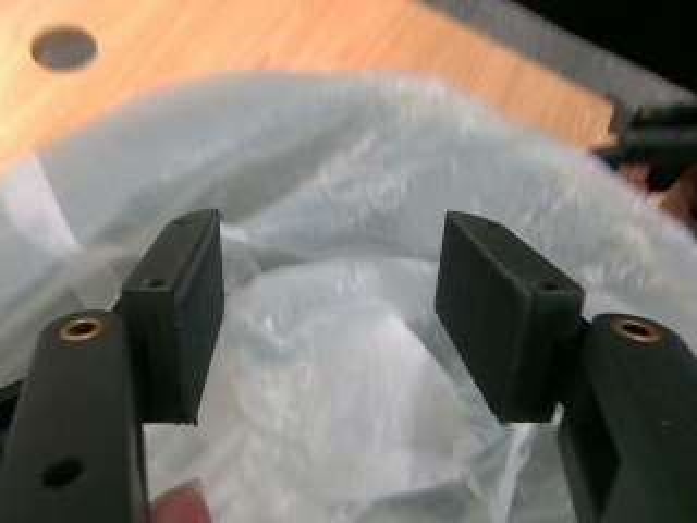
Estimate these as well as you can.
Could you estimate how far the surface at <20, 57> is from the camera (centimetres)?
34.2 cm
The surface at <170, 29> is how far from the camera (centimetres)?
38.6 cm
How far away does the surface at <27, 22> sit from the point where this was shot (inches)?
14.0 in
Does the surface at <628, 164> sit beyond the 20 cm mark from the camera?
yep
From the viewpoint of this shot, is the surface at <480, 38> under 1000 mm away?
yep
